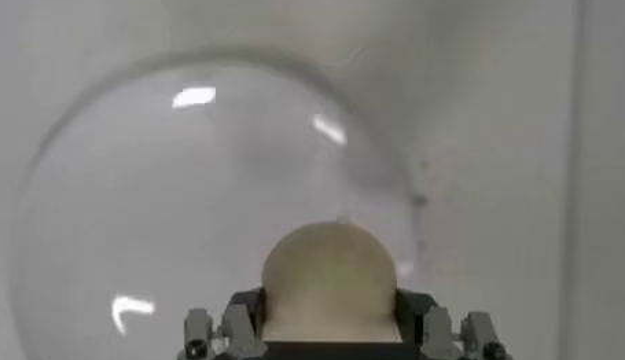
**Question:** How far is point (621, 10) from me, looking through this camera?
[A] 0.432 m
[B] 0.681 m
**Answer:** [A] 0.432 m

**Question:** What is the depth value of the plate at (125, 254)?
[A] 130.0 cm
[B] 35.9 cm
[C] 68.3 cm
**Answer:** [B] 35.9 cm

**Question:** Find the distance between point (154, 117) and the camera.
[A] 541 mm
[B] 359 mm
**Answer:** [B] 359 mm

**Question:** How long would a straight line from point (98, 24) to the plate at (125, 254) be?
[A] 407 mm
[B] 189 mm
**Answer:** [B] 189 mm

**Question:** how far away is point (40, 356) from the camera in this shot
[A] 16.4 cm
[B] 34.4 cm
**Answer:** [B] 34.4 cm

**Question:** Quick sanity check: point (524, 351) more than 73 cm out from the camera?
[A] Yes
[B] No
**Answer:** [B] No

